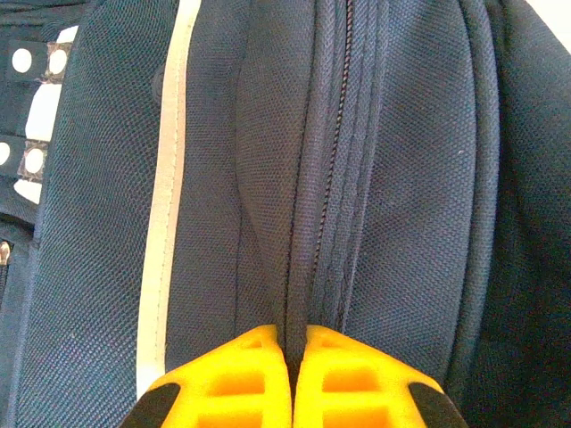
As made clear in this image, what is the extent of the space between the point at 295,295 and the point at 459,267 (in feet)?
0.151

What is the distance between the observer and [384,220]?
0.098m

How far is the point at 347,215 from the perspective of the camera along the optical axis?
8.4 cm

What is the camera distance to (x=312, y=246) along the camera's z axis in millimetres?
79

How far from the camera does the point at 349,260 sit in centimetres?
8.5

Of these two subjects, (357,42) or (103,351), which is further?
(103,351)

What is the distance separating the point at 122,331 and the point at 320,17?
0.354 feet

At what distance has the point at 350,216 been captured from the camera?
0.275 feet

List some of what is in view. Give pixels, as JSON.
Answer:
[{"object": "floppy backpack", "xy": [401, 178]}]

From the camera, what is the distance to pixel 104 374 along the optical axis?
0.372ft

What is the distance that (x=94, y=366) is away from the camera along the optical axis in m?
0.114

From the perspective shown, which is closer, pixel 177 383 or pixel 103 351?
pixel 177 383

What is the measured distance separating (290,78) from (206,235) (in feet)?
0.181

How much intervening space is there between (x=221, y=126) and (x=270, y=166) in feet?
0.124

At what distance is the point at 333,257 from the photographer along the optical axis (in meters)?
0.084

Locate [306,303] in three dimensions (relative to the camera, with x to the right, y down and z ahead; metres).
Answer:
(0.005, 0.020, 0.079)

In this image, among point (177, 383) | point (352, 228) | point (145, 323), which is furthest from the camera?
point (145, 323)

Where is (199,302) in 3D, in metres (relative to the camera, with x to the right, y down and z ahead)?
(-0.026, 0.027, 0.110)
